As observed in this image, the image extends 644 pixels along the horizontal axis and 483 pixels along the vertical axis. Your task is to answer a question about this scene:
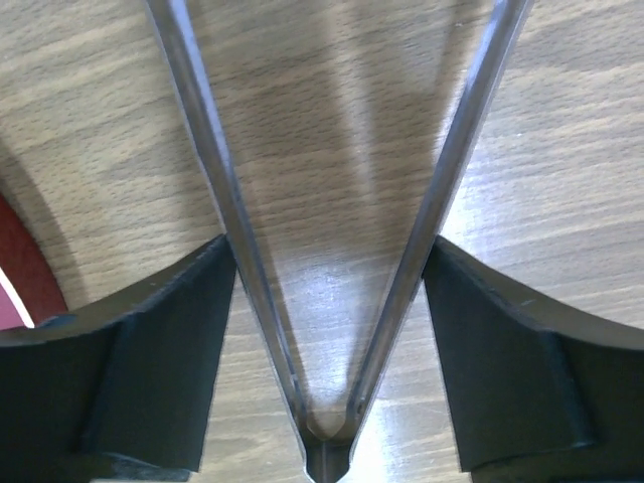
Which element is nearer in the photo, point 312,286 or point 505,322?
point 505,322

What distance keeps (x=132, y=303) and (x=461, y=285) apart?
0.079 metres

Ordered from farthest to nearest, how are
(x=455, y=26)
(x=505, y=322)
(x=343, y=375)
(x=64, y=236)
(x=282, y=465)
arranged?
1. (x=282, y=465)
2. (x=343, y=375)
3. (x=64, y=236)
4. (x=455, y=26)
5. (x=505, y=322)

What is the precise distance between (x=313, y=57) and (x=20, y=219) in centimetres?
10.9

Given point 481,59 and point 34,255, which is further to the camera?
point 34,255

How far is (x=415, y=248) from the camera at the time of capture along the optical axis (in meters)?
0.131

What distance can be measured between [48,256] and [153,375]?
0.081 metres

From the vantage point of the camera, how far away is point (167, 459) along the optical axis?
9.0 cm

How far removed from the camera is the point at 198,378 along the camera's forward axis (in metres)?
0.107

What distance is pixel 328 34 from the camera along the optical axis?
0.109m

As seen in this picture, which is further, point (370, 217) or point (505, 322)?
point (370, 217)

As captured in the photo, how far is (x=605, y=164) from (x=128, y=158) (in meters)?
0.148

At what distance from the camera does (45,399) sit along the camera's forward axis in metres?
0.053

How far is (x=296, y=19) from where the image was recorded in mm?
108

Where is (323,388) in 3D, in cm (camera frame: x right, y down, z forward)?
(-0.1, 5.7, 15.4)

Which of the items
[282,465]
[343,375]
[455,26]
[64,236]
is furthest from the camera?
[282,465]

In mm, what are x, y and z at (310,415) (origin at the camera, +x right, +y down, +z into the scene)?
(-7, 70, 161)

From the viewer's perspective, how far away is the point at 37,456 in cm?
5.3

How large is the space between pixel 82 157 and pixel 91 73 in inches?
0.99

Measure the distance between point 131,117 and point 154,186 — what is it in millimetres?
22

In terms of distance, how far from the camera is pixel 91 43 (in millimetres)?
111

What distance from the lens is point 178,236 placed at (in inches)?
5.13

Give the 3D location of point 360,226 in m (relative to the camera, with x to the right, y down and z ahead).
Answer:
(0.011, -0.006, 0.128)
